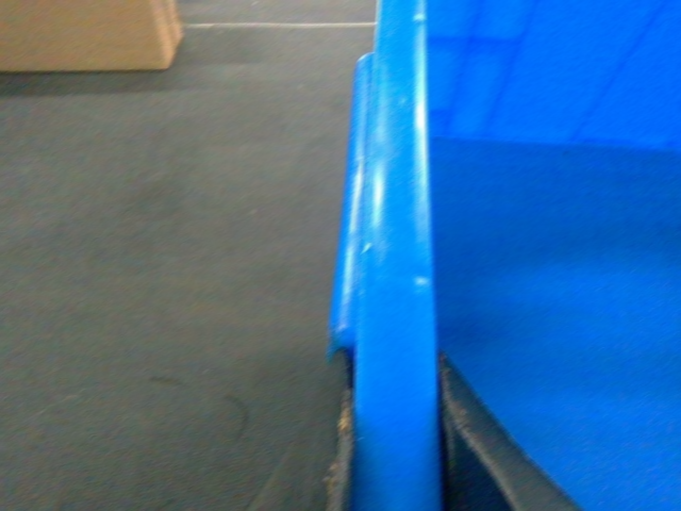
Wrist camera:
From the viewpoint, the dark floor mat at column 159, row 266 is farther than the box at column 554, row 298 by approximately 20 centimetres.
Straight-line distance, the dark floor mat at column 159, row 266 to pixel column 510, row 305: 37 centimetres.
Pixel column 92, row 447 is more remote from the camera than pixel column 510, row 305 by 6 centimetres.
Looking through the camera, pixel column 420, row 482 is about 7 centimetres away.
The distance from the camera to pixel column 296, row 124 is 71 centimetres.
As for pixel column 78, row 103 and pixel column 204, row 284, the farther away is pixel column 78, row 103.
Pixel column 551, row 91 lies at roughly 28 centimetres from the camera.
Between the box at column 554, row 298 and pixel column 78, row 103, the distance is 82 centimetres.
